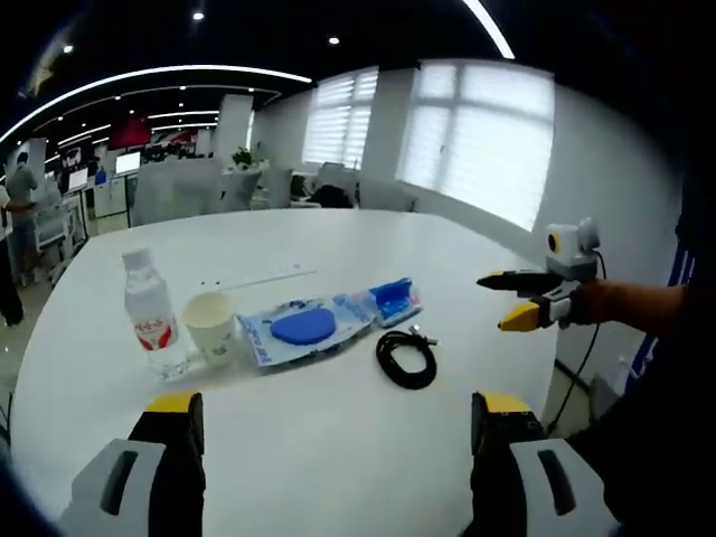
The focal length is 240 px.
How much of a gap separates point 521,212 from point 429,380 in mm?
2044

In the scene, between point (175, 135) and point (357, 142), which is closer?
point (357, 142)

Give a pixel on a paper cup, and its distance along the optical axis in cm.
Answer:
(212, 324), 24.6 cm

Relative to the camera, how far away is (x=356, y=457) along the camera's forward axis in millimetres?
212

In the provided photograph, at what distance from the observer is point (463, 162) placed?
1950 millimetres

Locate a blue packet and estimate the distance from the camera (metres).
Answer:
(394, 301), 0.471 metres

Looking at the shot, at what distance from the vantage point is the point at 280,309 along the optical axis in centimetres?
39.8

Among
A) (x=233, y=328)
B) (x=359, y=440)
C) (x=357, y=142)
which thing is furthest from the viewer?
(x=357, y=142)

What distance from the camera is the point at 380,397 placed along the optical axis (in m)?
0.287

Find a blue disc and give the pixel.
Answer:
[303,327]

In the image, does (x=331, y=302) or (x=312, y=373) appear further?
(x=331, y=302)

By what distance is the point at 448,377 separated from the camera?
0.324 metres

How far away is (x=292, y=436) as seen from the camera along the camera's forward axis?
22.4 cm

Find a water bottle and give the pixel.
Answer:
(150,317)

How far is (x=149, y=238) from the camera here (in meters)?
0.602

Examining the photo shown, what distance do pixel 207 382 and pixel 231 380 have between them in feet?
0.115

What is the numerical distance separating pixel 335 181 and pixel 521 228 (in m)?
2.011

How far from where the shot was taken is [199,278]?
18.05 inches

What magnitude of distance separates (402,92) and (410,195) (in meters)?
1.429

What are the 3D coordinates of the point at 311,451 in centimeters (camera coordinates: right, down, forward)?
(-4.2, 18.6, 21.2)

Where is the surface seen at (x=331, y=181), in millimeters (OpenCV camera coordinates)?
(-206, -1148, 2539)

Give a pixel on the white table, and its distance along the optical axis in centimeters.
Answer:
[337, 448], 22.0 centimeters
